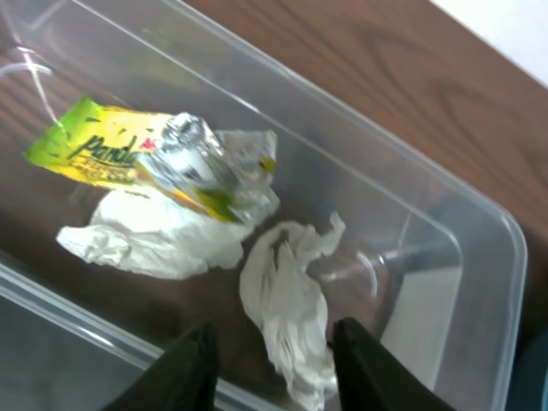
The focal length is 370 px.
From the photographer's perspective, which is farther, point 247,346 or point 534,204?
point 534,204

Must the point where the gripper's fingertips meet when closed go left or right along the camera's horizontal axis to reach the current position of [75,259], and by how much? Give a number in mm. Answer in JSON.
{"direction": "left", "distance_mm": 107}

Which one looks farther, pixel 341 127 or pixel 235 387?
pixel 235 387

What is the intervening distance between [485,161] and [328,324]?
0.212 metres

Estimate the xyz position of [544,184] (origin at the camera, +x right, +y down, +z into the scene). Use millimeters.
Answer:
(249, -19, 339)

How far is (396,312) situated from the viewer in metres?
0.233

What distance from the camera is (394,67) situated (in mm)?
328

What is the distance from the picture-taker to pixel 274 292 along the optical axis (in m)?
0.202

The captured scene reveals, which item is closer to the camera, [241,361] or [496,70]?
[241,361]

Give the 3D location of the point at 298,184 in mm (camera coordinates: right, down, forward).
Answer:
(15, -13, 234)

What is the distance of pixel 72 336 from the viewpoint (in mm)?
191

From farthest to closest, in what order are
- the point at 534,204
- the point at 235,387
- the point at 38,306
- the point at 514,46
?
the point at 514,46 → the point at 534,204 → the point at 235,387 → the point at 38,306

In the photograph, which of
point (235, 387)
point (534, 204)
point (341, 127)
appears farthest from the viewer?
point (534, 204)

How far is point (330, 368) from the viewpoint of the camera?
0.209 metres

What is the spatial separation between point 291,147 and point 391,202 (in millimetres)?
63

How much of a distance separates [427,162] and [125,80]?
0.178 m

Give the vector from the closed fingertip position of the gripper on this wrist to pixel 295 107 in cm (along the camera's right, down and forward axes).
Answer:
(1.2, -8.1, 8.4)

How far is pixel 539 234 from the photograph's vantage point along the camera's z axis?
0.318m

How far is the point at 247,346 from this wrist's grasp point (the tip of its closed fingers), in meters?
0.131

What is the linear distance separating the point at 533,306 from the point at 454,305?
0.497 ft

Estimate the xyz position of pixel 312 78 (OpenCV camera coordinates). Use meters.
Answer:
(0.031, -0.102, 0.298)

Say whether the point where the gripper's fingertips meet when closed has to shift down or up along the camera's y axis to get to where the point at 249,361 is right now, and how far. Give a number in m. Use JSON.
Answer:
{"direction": "down", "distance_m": 0.056}

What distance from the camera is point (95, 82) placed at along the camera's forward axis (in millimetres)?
233

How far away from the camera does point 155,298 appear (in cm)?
20.9

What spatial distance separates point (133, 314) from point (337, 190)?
0.443 ft

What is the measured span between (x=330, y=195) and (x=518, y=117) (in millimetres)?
255

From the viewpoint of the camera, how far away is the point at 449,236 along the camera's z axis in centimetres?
20.5
